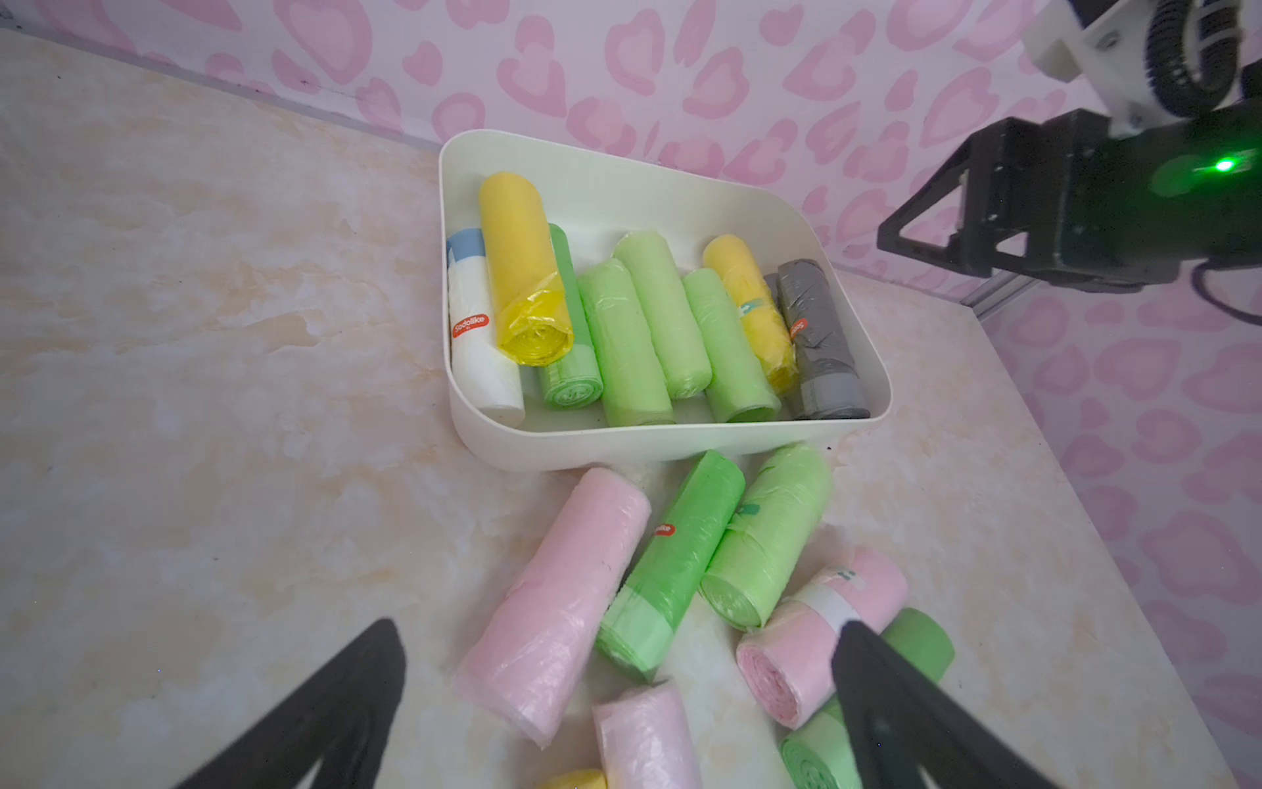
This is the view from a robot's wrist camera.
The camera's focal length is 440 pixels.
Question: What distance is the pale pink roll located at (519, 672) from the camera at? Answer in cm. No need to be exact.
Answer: Estimated at 21 centimeters.

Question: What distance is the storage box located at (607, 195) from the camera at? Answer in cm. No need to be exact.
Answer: Estimated at 42 centimeters.

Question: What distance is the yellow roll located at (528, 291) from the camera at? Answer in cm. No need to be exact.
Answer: Estimated at 27 centimeters.

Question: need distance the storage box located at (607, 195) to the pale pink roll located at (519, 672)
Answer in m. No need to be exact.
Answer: Roughly 0.37 meters in a straight line.

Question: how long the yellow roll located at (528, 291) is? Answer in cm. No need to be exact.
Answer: I'd guess 13 centimeters.

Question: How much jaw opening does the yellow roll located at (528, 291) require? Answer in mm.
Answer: My estimate is 44 millimeters.

